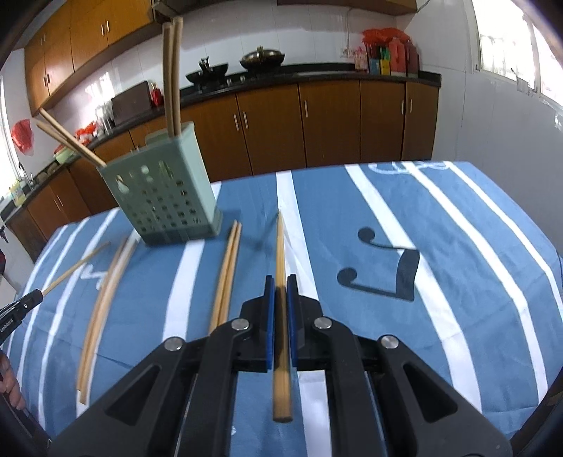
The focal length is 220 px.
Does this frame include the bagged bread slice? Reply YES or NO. NO
Locate the holder and estimate the distance from the camera (cm). If it isn't there, say "skip". (165, 200), 23.3 centimeters
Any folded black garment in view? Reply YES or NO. NO
Depth-wise, which is further back, the spot at pixel (237, 50) or the spot at pixel (367, 246)? Tell me briefly. The spot at pixel (237, 50) is farther.
